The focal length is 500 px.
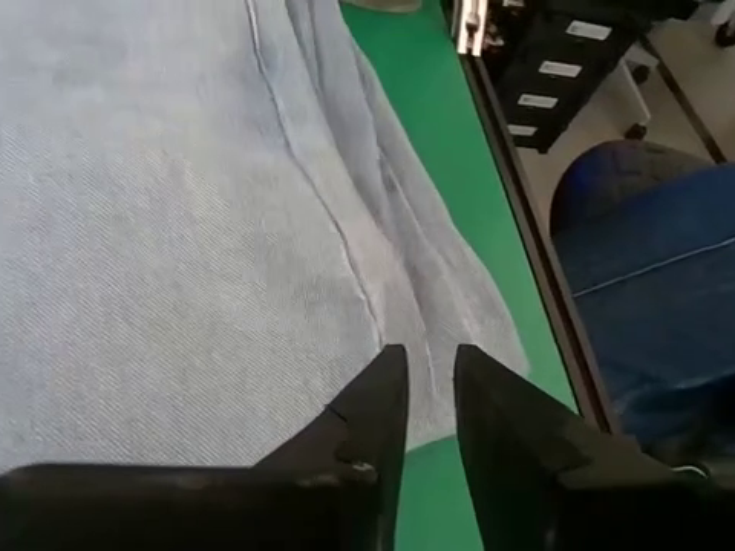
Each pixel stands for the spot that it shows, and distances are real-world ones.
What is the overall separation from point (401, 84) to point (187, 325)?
0.21m

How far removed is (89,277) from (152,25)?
15.8 centimetres

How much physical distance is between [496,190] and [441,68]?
10.8cm

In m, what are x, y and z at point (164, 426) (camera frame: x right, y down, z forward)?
(-0.076, 0.056, 0.184)

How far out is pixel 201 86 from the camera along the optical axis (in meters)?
0.27

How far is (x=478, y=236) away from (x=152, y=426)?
7.36 inches

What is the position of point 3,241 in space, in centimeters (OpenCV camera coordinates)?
(-15.0, -1.4, 20.3)

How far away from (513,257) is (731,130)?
7.481 feet

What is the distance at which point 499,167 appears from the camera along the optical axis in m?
0.31

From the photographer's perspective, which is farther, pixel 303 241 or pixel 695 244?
pixel 695 244

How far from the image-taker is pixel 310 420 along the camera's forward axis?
199 millimetres

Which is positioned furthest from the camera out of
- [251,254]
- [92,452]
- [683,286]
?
[683,286]

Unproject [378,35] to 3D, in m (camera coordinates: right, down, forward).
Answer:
(0.008, -0.167, 0.345)

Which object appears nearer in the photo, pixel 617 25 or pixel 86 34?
pixel 86 34

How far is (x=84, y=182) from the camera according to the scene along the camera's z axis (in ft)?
0.73

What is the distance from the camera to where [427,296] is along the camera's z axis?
0.797 feet

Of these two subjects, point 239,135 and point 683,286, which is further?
point 683,286

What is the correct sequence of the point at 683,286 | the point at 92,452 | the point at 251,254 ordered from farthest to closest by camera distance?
1. the point at 683,286
2. the point at 251,254
3. the point at 92,452

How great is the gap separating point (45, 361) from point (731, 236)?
0.54 meters

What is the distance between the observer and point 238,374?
201 mm

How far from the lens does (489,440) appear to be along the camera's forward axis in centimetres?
7.7

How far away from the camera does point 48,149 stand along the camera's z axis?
226mm

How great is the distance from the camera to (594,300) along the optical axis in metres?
0.43
